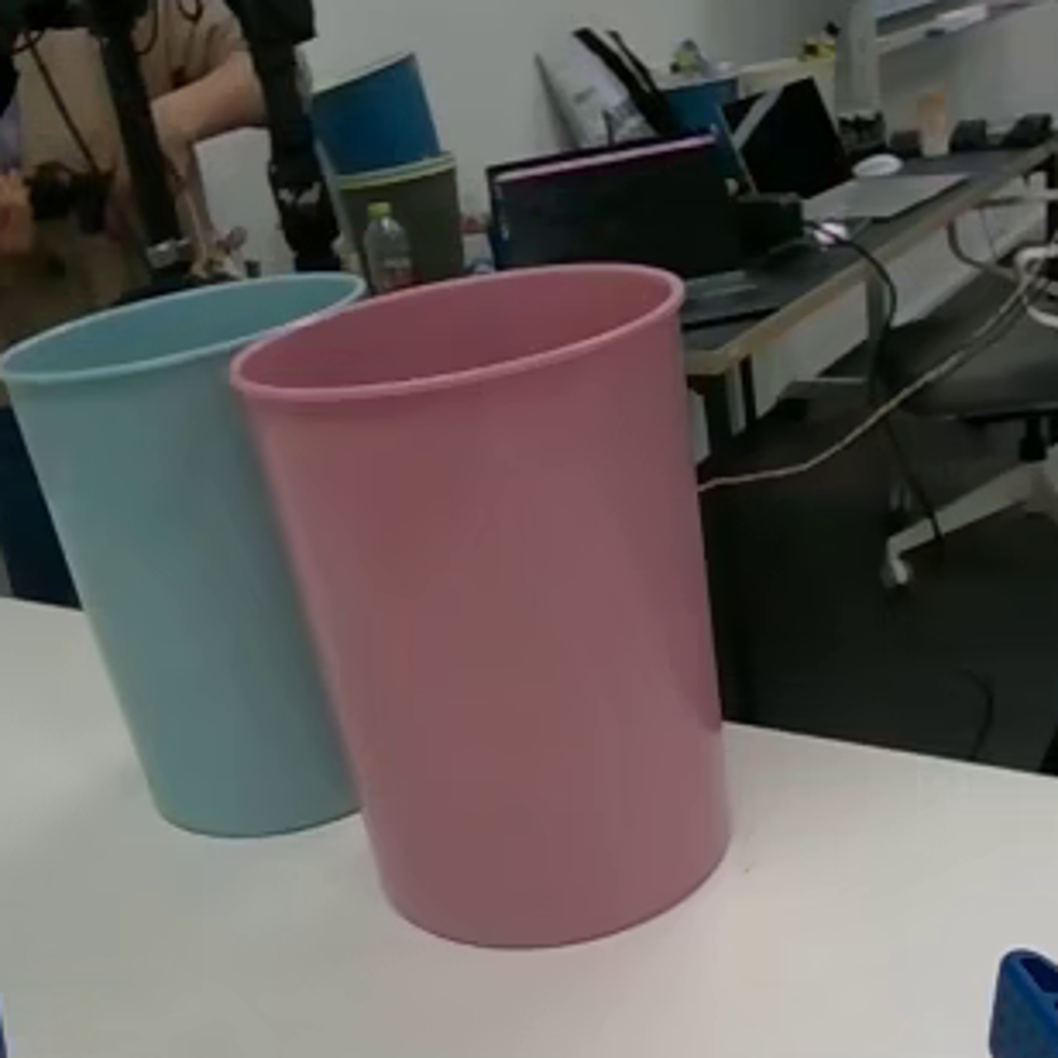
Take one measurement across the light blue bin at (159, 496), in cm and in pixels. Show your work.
True size ≈ 24.5 cm
Edge pixels: (180, 293), (180, 826)
Size in the image = 826 - 293 = 533 px
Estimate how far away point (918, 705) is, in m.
2.093
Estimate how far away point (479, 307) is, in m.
0.552
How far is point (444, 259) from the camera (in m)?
1.552
